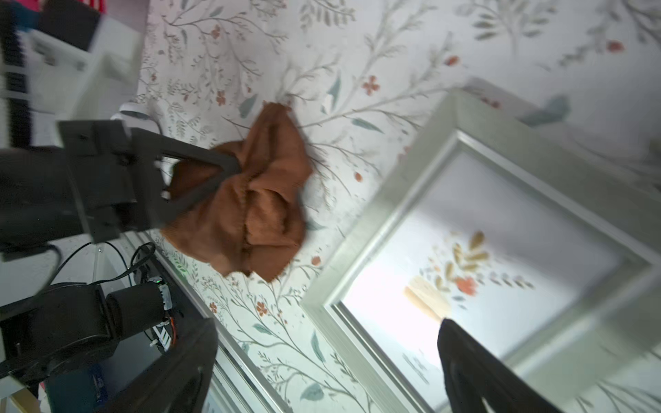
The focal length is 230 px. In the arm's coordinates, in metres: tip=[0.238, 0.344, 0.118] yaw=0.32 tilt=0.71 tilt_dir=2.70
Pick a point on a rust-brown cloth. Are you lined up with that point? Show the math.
Rust-brown cloth: pixel (242, 231)
Where the gripper would land, going straight down: (397, 272)
Offset right in the image ~ -0.124 m
Offset up in the image ~ 0.027 m
Image right, in the arm's axes = (cos(yaw), sin(yaw)) = (cos(0.32), sin(0.32)) = (0.949, 0.315)
Image up, in the arm's axes = (-sin(yaw), cos(yaw)) = (-0.315, 0.949)
Move = offset right * image right + offset up * image up = -0.124 * (0.949, 0.315) + 0.027 * (-0.315, 0.949) = (-0.126, -0.013) m
Target = tip + move = (0.238, 0.344) + (-0.126, -0.013) = (0.112, 0.331) m
Distance to move = sqrt((-0.126)**2 + (-0.013)**2) = 0.127 m
Lined up (within 0.02 m)? 0.127 >= 0.02, so no
